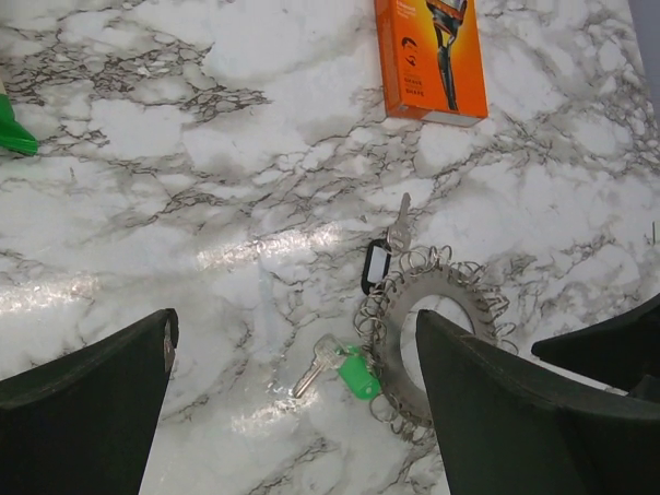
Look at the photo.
- lateral gap from the gripper to the black tag: Right: 6 cm.
- range to the orange razor box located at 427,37 from gripper tips: 34 cm.
- the silver key located at 326,360 lateral side relative to the gripper: Right.
- the black tag along-axis offset from the gripper tips: 15 cm.
- the silver key located at 326,360 forward distance from tips along the approach axis: 7 cm.
